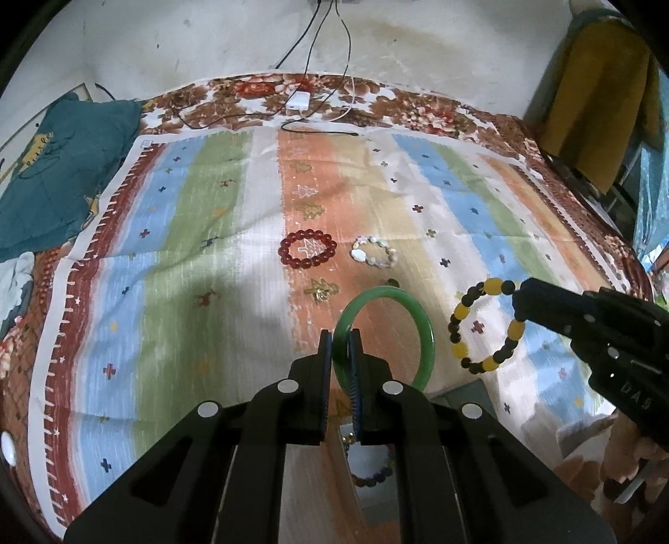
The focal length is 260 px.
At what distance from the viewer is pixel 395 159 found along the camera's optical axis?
0.547m

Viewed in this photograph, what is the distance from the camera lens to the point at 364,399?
0.076m

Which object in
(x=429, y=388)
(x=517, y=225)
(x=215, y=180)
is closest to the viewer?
(x=429, y=388)

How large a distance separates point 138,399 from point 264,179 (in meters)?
0.393

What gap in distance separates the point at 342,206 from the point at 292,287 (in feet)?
0.567

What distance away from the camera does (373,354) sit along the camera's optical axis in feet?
0.876

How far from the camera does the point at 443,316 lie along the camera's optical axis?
31.3 centimetres

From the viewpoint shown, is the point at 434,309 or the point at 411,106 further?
the point at 411,106

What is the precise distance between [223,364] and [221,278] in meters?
0.111

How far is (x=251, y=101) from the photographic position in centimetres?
63.3

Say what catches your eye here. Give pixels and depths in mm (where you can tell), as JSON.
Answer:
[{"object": "white charger", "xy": [298, 101], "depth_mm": 663}, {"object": "teal pillow", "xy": [54, 168]}, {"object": "pale stone bracelet", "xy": [374, 252]}, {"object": "red bead bracelet", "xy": [307, 249]}, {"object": "beaded bracelet", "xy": [373, 480]}, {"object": "green jade bangle", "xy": [418, 318]}]

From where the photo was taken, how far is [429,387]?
0.829 ft

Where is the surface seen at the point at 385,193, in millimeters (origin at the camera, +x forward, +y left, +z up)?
(452, -85, 153)

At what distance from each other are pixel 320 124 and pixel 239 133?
21.4cm

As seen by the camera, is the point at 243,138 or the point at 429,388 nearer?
the point at 429,388

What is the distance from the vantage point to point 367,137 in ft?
1.965

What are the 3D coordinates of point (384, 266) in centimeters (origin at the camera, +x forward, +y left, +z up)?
(34.8, -6.2, 1.4)

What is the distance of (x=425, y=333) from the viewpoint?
0.138m
